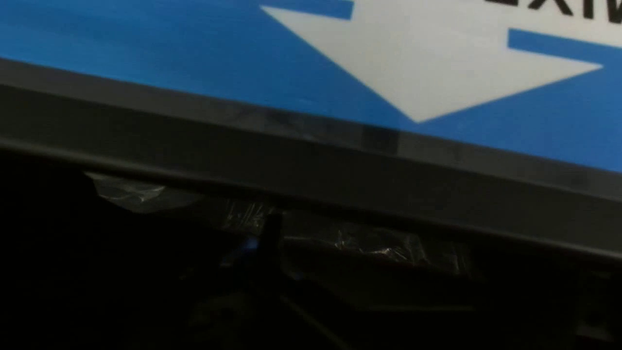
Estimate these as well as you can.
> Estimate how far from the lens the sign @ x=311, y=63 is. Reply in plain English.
10.1 centimetres, roughly.
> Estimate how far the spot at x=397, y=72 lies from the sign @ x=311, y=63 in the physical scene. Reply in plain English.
Around 2.4 centimetres, point to point.
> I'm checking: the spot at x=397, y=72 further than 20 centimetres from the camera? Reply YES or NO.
NO
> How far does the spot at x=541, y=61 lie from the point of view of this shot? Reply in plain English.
That's 10.3 centimetres.
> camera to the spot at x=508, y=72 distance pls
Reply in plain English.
Around 10.2 centimetres.
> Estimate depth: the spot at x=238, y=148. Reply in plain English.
Approximately 9.4 centimetres.
